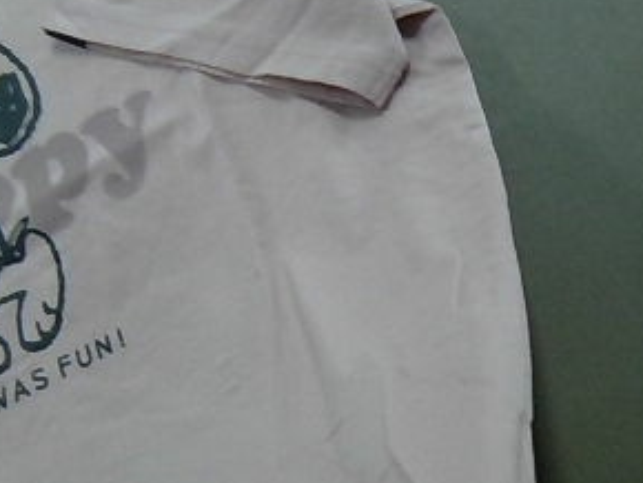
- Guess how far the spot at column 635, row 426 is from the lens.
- 15.3 in
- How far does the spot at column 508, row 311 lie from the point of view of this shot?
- 15.6 in
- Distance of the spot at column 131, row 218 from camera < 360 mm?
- No
